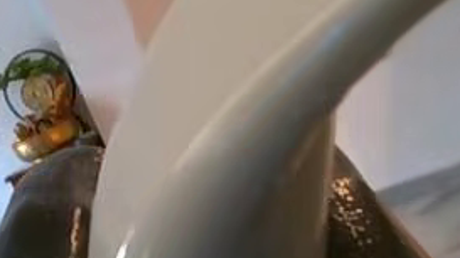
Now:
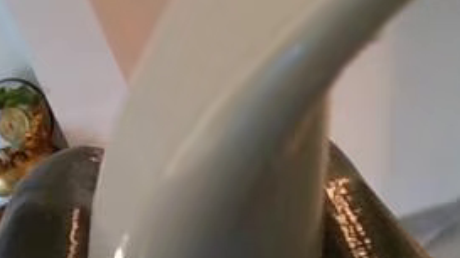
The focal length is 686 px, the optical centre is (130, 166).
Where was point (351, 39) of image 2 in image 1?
on the gripper
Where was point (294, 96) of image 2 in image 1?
on the gripper
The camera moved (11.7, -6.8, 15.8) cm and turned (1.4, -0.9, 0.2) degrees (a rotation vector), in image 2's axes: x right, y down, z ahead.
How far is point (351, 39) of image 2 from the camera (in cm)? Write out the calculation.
In image 1: it moves with the camera, so can't triangulate
Estimated depth ≈ 7.0 cm
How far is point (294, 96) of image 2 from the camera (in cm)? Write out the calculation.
In image 1: it moves with the camera, so can't triangulate
Estimated depth ≈ 7.0 cm
